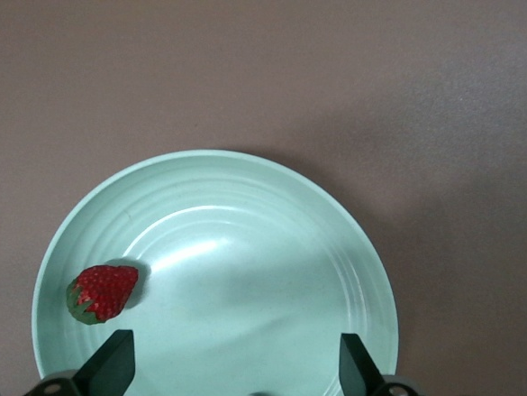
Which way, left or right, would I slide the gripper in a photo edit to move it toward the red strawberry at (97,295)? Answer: left
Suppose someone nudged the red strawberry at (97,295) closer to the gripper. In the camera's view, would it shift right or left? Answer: right
